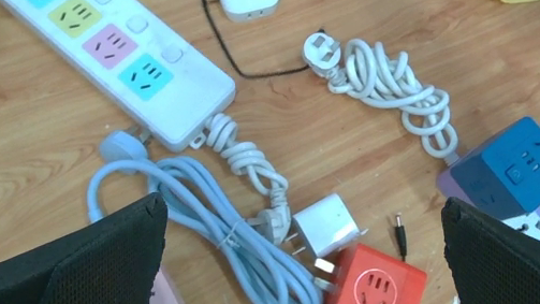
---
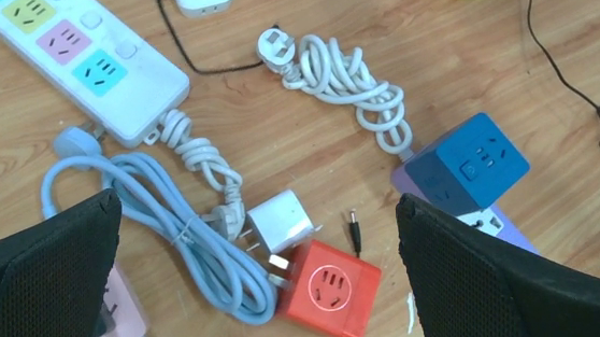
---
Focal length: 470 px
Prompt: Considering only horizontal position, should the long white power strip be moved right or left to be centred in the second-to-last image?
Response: right

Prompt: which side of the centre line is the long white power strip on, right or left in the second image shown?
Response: left

